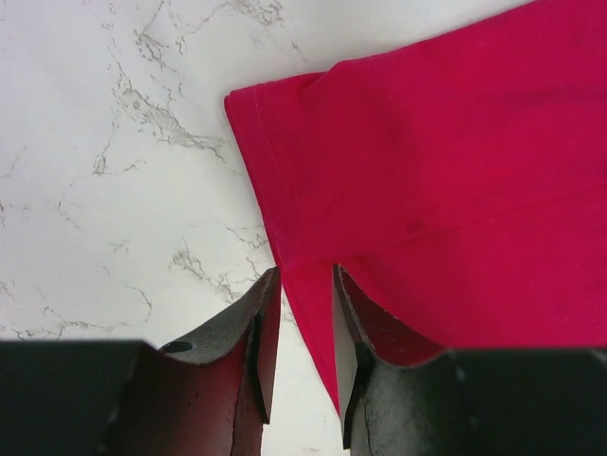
What distance is pixel <82, 243> from the camera at? (in m) Roughly is fine.
The depth is 0.23 m.

Which is nearer to the camera, would you say: pixel <385, 358> or pixel <413, 60>?
Closer: pixel <385, 358>

Please tell me the depth of pixel <466, 38> as seen from the camera. (in m) Roughly is fine.
It's 0.19 m away.

does pixel <278, 198> sit further than 0.3 m away from the lens
(yes/no)
no

Looking at this photo, is pixel <149, 103> farther from the camera than pixel <56, 322>? (yes/no)
no

Estimate, in the real 3D scene, the distance from pixel <466, 38> to pixel <385, 358>. (in m) Roughly is fine.
It comes to 0.19 m.

